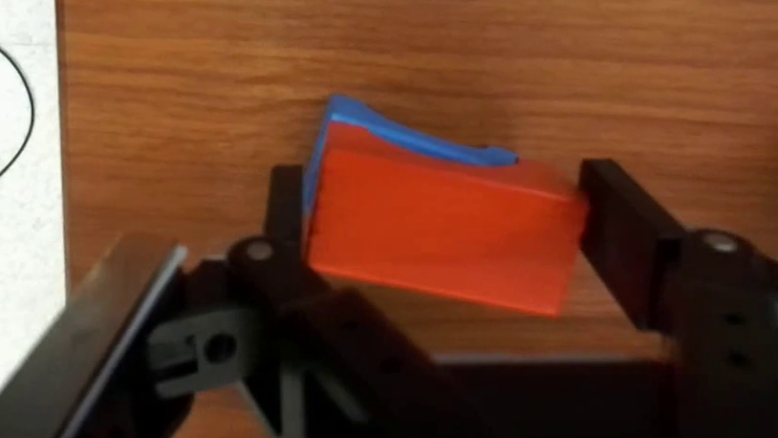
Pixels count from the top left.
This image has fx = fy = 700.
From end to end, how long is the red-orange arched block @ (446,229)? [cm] 6.0 cm
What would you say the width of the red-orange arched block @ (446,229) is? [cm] 3.1 cm
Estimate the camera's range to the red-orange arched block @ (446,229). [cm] 15.9 cm
